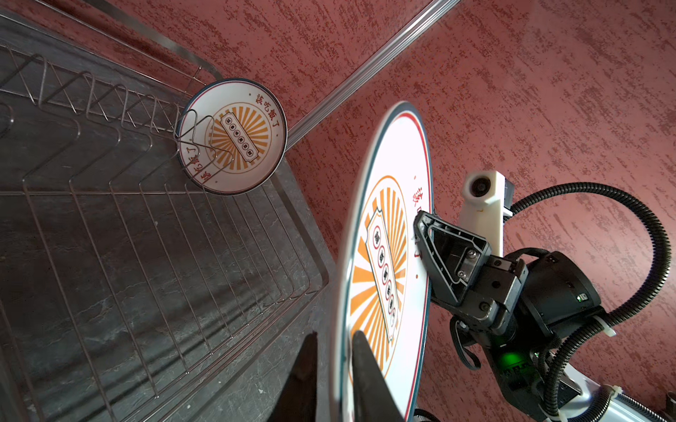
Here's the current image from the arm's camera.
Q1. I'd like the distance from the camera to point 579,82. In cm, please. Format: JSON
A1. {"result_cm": 55.0}

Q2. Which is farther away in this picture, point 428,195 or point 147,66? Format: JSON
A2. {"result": "point 147,66"}

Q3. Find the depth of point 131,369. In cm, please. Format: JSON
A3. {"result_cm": 21.9}

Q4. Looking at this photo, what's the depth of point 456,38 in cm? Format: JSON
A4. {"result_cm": 65.4}

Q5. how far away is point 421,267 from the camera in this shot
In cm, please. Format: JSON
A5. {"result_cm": 20.0}

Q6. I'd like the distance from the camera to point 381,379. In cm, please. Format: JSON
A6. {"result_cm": 7.0}

